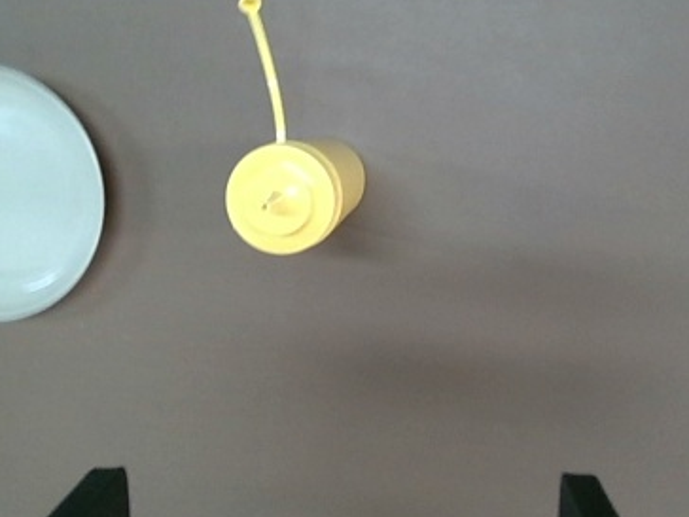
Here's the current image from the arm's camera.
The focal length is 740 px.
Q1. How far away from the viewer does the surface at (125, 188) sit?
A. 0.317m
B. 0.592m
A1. B.

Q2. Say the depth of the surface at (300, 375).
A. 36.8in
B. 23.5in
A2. B.

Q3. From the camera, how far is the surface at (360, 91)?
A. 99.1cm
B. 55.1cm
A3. B.

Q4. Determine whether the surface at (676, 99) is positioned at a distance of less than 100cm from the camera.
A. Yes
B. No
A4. A.

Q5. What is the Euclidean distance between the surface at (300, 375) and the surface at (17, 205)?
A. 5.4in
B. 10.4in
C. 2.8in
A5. B.

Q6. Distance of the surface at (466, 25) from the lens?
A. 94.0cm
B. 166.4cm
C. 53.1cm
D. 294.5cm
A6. C.

